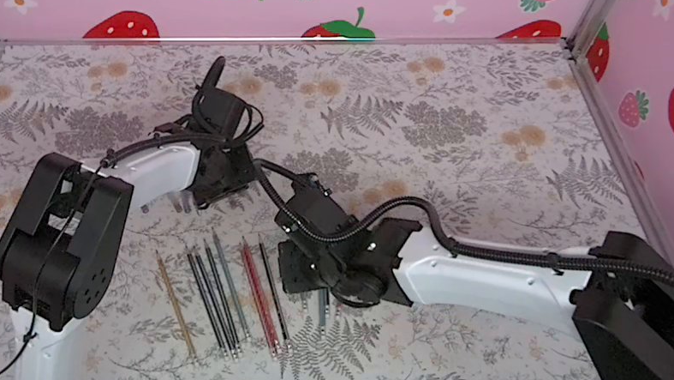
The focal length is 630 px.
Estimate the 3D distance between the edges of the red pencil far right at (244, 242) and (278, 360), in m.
0.176
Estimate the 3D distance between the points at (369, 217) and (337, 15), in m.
0.637
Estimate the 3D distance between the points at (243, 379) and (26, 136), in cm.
56.1
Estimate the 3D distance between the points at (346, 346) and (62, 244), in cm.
47.8
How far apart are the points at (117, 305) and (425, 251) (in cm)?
49.3
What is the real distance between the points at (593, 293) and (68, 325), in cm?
44.1
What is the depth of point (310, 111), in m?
1.135
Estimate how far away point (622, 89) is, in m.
1.130
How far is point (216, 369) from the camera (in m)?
0.852
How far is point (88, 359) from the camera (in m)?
0.860
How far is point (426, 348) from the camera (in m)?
0.866
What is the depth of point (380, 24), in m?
1.245
